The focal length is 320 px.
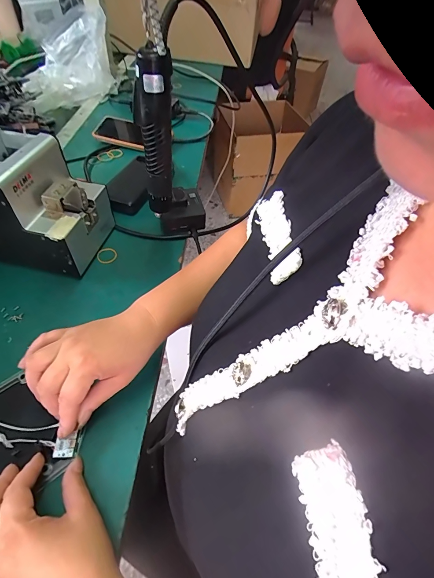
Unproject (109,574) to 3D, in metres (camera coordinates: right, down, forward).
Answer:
(-0.077, 0.205, 0.228)

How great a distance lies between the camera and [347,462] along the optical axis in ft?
0.449

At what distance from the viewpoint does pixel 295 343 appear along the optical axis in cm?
18.6

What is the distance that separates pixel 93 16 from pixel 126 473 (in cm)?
112.8

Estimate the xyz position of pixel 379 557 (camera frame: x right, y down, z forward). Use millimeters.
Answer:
(59, 97, 115)

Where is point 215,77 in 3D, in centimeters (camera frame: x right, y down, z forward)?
(-0.6, -76.4, 114.8)

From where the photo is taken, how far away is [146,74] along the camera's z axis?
1.149ft

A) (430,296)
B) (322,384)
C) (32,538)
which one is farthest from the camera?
(32,538)

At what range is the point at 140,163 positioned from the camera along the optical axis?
2.127 feet

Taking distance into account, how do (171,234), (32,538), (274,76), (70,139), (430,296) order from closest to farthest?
(430,296) < (32,538) < (171,234) < (70,139) < (274,76)

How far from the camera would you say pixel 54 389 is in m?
0.299

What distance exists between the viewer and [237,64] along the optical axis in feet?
4.039

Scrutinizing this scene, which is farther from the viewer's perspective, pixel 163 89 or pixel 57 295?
pixel 57 295

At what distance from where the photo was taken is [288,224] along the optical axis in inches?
9.35

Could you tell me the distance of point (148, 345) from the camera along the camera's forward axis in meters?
0.330

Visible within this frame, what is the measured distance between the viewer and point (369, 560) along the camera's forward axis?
0.382 ft

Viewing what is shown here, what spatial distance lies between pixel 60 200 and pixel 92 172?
0.241m

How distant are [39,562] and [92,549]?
0.034 meters

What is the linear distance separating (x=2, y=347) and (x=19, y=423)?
0.358 ft

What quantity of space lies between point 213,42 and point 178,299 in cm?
114.2

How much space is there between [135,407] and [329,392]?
254mm

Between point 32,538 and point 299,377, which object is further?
point 32,538

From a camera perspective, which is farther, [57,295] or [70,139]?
[70,139]
